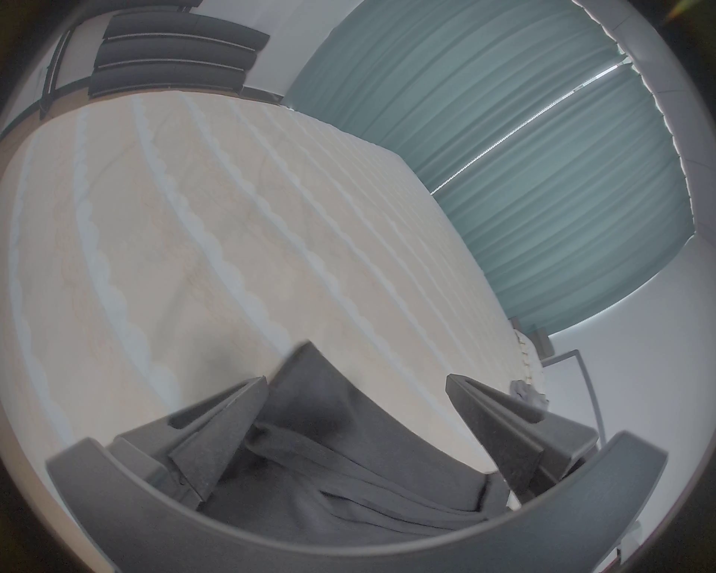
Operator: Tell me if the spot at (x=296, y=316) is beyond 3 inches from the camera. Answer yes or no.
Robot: yes
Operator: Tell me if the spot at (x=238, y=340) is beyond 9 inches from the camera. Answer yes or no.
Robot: no
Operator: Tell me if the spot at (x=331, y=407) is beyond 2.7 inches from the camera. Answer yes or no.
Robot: yes
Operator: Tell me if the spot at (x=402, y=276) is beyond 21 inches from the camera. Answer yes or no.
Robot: no
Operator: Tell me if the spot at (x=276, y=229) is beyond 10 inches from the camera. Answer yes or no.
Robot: no
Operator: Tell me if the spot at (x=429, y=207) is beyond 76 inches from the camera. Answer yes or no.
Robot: no
